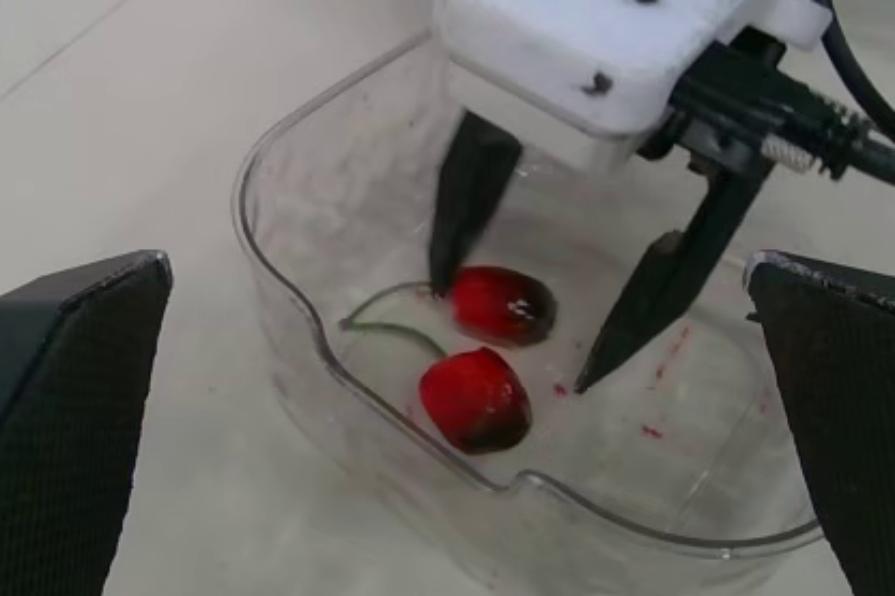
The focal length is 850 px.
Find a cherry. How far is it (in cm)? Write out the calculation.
Position in the image: (474, 396)
Edges: (452, 356), (500, 450)
Size in pixels = sqrt((500 - 452)^2 + (450 - 356)^2) = 106 px
Physical size: about 2.9 cm
Distance = focal length * physical size / size in pixels = 850 * 2.9 / 106 = 23.3 cm
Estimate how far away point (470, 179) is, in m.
0.240
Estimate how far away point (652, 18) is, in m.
0.142
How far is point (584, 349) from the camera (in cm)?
25.6
